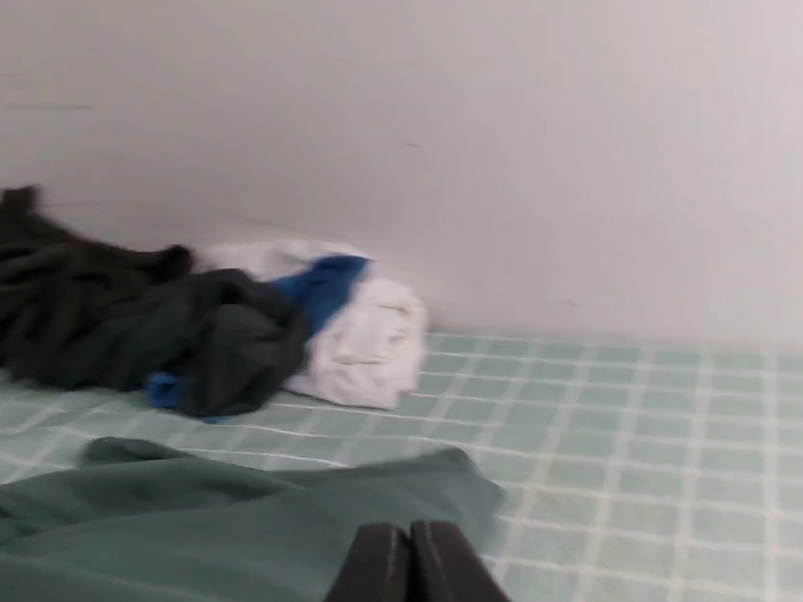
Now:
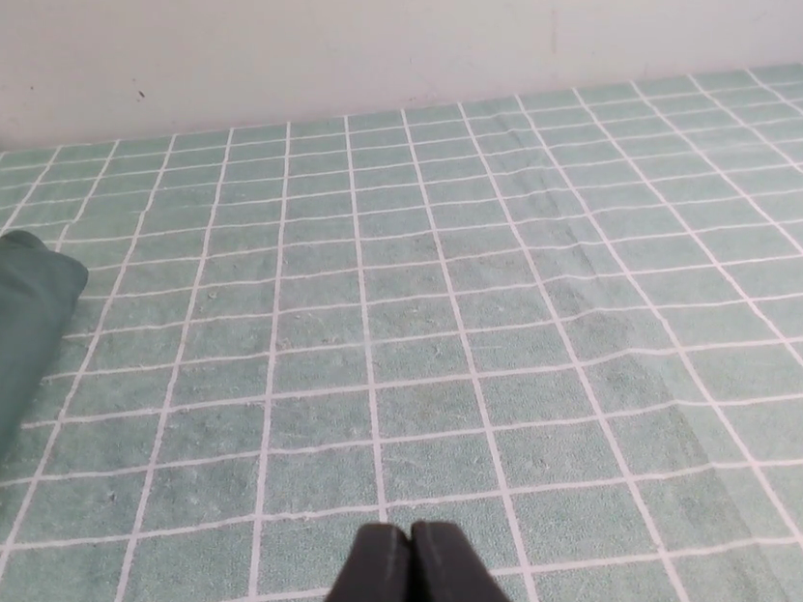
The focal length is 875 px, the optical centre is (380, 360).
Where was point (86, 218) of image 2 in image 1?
[502, 425]
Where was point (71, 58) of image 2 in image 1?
[513, 266]
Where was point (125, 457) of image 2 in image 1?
out of view
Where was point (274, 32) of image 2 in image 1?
[708, 268]
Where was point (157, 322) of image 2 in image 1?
[558, 561]
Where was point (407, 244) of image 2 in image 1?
out of view
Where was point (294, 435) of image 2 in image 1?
out of view
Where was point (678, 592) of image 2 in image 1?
out of view
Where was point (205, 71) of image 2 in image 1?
[631, 292]
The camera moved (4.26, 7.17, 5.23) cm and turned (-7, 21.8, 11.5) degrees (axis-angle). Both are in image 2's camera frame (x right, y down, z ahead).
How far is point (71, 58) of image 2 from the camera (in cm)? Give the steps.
Same point in image 1: (513, 266)
Lens distortion: small
Corrected for the turn = (513, 266) rotated by (7, -21.8, -11.5) degrees = (143, 161)
Shift in y = 161 − 58 = 103 px
Pixels from centre = 161 − 360 = -199 px
Depth = (focal length × move down − pixels from centre × move ahead) / shift = (875 × 7.17 − (-199) × 5.23) / 103 = (6273.75 − (-1040.77)) / 103 = 7314.52 / 103 = 71.0 cm
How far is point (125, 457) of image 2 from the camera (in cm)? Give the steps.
Same point in image 1: out of view, so can't triangulate
Depth by eye ≈ 38.5 cm
